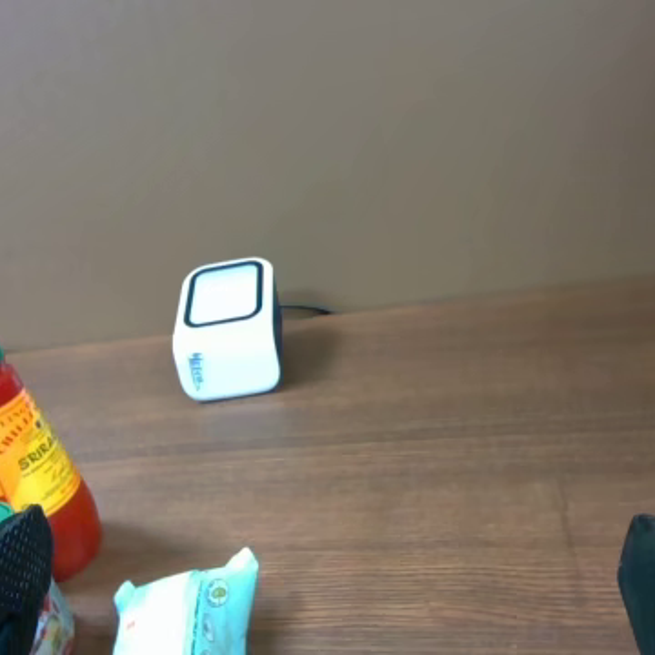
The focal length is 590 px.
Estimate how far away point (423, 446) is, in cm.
41.2
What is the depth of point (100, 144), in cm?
58.7
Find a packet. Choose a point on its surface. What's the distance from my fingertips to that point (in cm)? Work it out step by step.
Where the fingertips would meet: at (335, 543), depth ≈ 9.5 cm
Packet: at (182, 612), depth ≈ 27.0 cm
Forward = object depth - fingertip depth = 27.0 - 9.5 = 17.5 cm
Right of the fingertips ≈ -7.0 cm
Down from the fingertips ≈ 9.7 cm
Distance = √(forward² + right² + down²) = √(17.5² + (-7.0)² + 9.7²) = 21.2 cm
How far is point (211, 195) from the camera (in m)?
0.598
